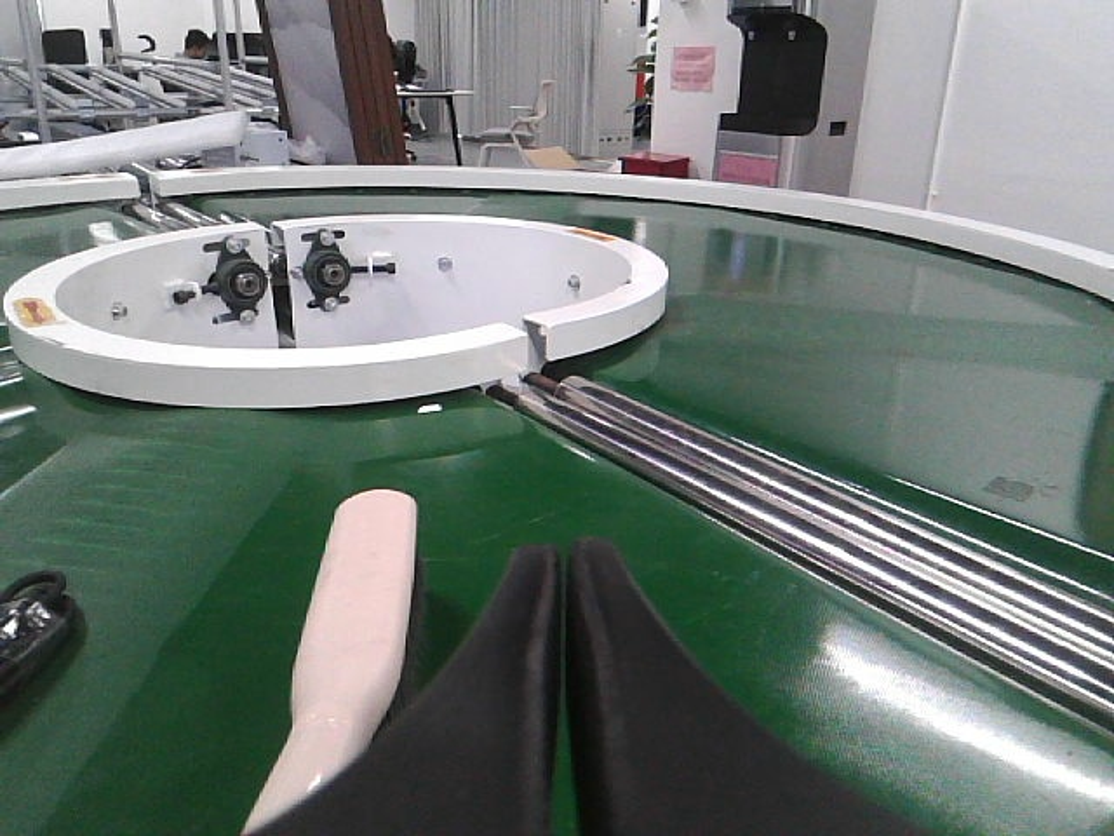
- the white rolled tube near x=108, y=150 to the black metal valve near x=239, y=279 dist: 979 millimetres
